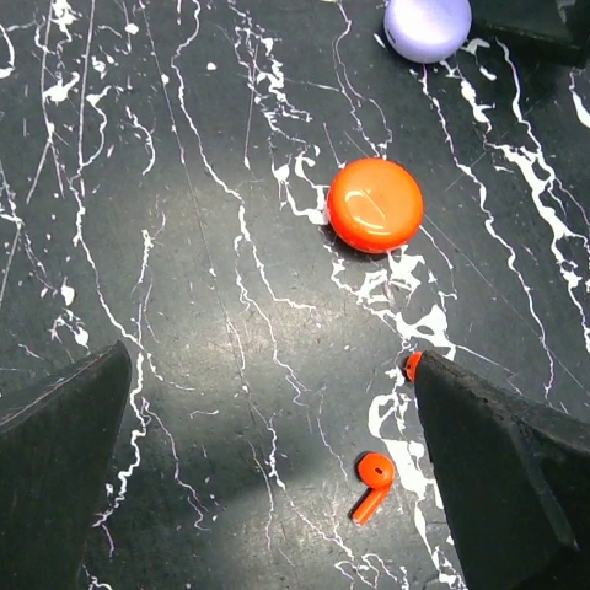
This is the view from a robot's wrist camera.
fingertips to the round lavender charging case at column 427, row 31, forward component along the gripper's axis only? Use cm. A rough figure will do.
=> 21
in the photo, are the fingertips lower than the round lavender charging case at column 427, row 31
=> Yes.
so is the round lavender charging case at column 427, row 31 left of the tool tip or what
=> No.
